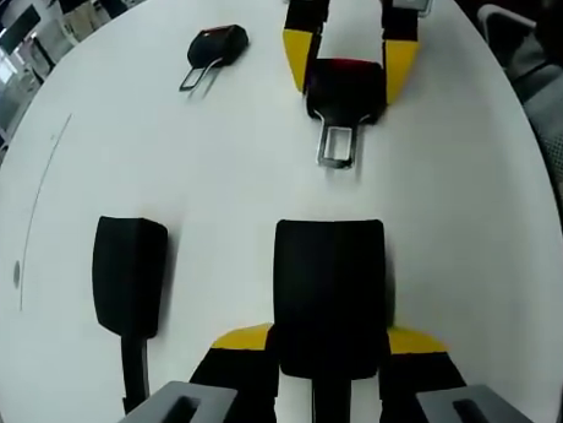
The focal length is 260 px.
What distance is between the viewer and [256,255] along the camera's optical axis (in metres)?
0.145

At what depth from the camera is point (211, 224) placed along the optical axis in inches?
6.20

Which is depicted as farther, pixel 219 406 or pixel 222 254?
pixel 222 254

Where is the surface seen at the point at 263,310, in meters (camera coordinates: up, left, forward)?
(-0.053, 0.011, 0.134)

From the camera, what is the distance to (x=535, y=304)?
0.093 metres

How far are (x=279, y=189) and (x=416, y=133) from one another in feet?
0.319

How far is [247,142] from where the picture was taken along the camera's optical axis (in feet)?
0.565

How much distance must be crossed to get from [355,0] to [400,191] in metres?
0.252

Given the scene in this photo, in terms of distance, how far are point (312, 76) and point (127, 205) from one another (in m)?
0.167

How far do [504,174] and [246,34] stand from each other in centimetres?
25.5

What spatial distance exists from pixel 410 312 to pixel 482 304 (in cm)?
4.5

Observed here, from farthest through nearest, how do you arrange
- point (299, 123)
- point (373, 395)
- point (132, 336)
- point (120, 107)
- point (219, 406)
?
point (120, 107), point (299, 123), point (132, 336), point (373, 395), point (219, 406)

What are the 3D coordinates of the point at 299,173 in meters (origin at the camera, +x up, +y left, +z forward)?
(0.023, -0.011, 0.156)

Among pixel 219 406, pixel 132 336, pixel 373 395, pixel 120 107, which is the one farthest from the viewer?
pixel 120 107

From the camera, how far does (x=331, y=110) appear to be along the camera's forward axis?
14.8 centimetres

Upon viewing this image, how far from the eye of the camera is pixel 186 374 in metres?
0.130

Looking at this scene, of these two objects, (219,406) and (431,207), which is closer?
(219,406)

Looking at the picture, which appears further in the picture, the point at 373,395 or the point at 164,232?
the point at 164,232

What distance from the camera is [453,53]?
167mm

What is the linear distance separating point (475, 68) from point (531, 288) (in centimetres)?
19.2

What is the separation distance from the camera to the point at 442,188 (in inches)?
5.23

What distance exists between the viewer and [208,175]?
0.170 m

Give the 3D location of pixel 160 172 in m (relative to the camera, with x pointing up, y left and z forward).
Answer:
(0.029, 0.093, 0.182)
